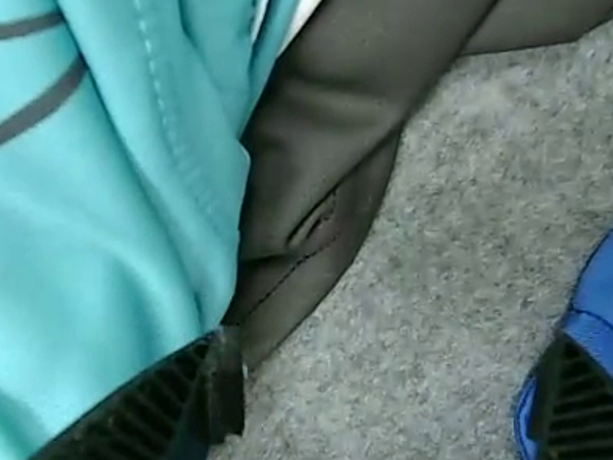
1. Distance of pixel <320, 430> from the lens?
201 mm
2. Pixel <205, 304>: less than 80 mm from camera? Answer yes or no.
no
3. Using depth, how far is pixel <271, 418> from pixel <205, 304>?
66 mm
